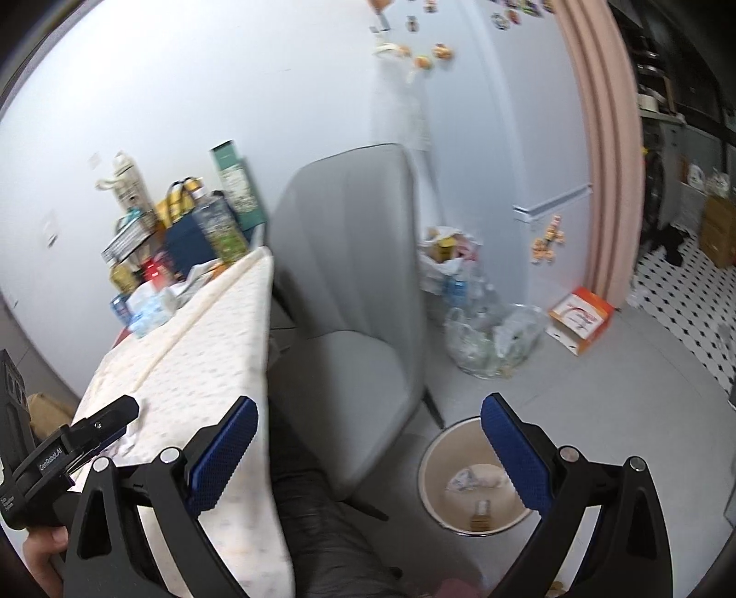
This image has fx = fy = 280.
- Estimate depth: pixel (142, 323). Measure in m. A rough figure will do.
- 0.54 m
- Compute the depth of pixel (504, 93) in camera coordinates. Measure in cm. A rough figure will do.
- 51 cm
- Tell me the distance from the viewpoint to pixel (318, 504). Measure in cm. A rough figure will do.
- 28 cm
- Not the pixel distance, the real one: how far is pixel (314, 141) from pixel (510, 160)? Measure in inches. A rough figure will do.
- 28 in
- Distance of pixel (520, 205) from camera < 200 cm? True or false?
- true
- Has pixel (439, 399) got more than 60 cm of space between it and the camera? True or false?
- true
